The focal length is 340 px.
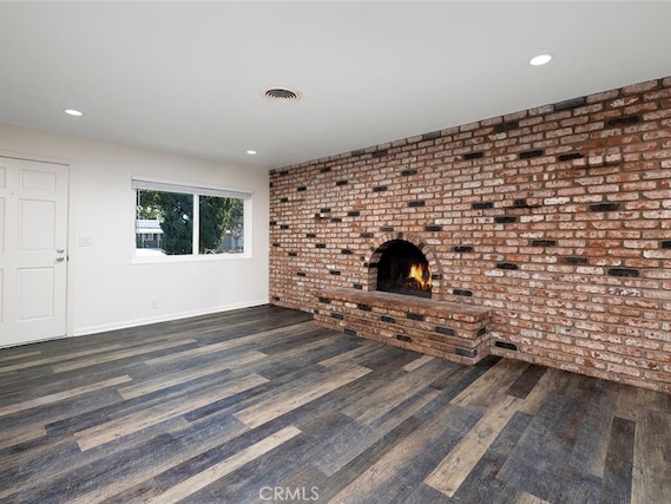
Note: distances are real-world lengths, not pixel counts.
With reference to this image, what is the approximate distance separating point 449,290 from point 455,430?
5.88 feet

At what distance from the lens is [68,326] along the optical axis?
13.1ft

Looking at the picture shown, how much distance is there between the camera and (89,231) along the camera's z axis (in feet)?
13.6

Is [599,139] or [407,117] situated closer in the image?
[599,139]

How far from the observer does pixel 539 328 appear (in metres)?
2.99

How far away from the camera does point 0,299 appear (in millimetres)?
3607

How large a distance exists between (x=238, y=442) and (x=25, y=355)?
9.26ft

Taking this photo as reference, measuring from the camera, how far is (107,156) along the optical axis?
4239mm

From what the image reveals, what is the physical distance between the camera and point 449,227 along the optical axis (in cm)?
360

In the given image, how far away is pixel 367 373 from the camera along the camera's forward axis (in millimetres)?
2846

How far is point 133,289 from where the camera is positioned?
4483 millimetres

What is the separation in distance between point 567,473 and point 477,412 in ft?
2.01

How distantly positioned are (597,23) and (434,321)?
2.49 metres

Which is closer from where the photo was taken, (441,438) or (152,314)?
(441,438)

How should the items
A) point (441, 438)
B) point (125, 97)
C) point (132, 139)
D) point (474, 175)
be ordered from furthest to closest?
1. point (132, 139)
2. point (474, 175)
3. point (125, 97)
4. point (441, 438)

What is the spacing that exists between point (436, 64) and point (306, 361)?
260 cm

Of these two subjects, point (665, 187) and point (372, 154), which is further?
point (372, 154)

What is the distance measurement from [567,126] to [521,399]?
227cm

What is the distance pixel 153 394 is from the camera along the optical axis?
98.3 inches

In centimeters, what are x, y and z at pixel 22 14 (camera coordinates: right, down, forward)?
(-166, -126, 188)

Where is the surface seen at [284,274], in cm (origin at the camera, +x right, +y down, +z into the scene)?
(-82, 37, 559)

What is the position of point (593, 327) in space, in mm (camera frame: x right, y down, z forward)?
(2119, 618, 2717)

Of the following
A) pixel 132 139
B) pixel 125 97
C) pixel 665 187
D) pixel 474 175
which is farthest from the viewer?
pixel 132 139
